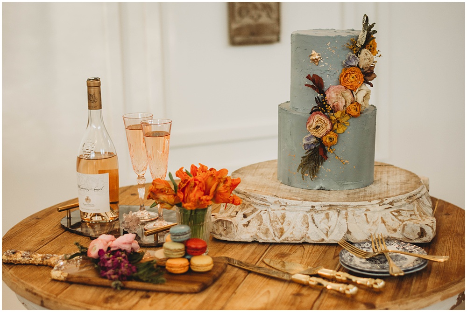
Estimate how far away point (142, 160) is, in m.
1.410
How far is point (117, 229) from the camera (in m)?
1.448
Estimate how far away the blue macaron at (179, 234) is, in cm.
113.5
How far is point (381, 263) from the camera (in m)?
1.167
